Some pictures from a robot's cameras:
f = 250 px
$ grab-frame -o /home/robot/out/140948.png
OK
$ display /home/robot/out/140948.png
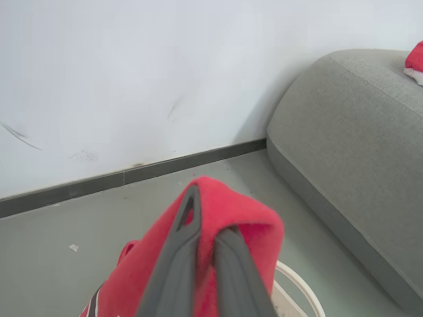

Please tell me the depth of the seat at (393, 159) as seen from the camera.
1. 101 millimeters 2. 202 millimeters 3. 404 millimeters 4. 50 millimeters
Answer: 3. 404 millimeters
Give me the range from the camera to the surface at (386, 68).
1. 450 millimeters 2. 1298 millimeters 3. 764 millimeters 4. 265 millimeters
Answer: 1. 450 millimeters
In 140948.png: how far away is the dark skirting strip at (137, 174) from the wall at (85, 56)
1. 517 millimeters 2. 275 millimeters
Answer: 2. 275 millimeters
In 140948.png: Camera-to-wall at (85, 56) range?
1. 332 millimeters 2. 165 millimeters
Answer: 1. 332 millimeters
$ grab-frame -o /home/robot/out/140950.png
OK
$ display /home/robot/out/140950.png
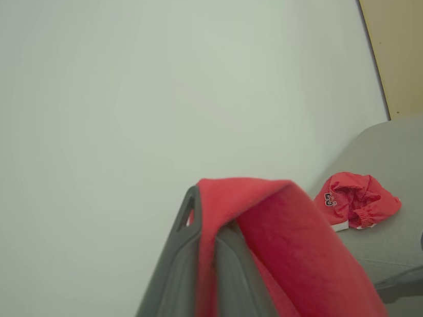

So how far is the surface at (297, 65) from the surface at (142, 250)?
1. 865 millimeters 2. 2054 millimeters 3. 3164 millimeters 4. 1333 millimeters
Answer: 1. 865 millimeters
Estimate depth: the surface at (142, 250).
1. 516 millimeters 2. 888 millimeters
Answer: 1. 516 millimeters
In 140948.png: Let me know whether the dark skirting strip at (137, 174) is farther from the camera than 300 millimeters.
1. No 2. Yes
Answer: 2. Yes
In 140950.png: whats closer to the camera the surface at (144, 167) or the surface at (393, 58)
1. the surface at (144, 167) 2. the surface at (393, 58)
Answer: 1. the surface at (144, 167)
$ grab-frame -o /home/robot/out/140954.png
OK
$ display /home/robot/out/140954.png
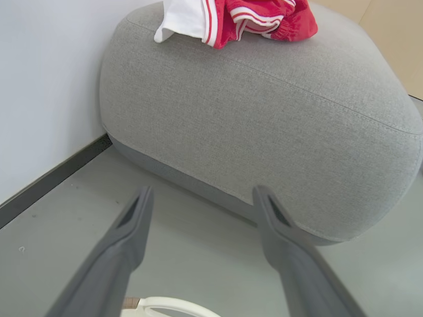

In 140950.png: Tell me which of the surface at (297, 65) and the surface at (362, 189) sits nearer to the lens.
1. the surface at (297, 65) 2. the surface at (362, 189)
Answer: 2. the surface at (362, 189)
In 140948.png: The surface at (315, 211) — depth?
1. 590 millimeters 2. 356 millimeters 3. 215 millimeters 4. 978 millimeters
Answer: 1. 590 millimeters
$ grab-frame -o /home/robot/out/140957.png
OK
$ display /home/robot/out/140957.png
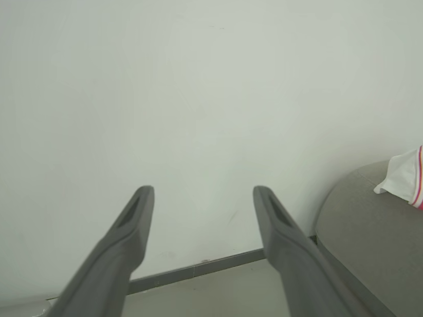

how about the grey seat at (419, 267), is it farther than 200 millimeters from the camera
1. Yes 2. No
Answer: 1. Yes
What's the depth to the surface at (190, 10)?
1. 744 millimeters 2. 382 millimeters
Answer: 2. 382 millimeters
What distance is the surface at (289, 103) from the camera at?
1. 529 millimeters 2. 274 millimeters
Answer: 1. 529 millimeters
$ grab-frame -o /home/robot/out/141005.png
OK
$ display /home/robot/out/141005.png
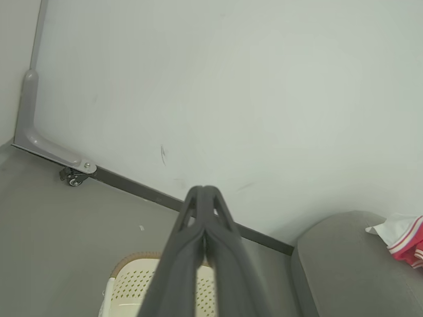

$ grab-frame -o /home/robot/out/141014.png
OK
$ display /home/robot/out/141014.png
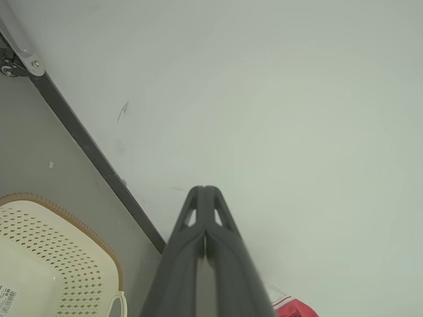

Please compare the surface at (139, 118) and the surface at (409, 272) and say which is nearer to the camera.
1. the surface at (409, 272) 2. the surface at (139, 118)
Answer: 2. the surface at (139, 118)
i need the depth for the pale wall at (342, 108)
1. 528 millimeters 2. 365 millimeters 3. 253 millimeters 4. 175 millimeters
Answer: 1. 528 millimeters
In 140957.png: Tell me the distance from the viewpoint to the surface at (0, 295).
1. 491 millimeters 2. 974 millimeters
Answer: 1. 491 millimeters
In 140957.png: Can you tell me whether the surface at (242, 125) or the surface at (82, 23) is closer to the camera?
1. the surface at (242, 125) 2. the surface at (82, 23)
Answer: 2. the surface at (82, 23)
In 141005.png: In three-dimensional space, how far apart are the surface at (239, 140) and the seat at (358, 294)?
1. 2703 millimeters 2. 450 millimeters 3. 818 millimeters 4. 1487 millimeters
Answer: 2. 450 millimeters
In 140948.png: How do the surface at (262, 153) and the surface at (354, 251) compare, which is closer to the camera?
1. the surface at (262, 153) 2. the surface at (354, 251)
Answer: 2. the surface at (354, 251)
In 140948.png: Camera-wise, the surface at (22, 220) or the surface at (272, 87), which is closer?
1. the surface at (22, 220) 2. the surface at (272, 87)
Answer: 1. the surface at (22, 220)
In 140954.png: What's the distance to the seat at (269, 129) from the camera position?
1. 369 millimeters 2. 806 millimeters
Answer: 1. 369 millimeters
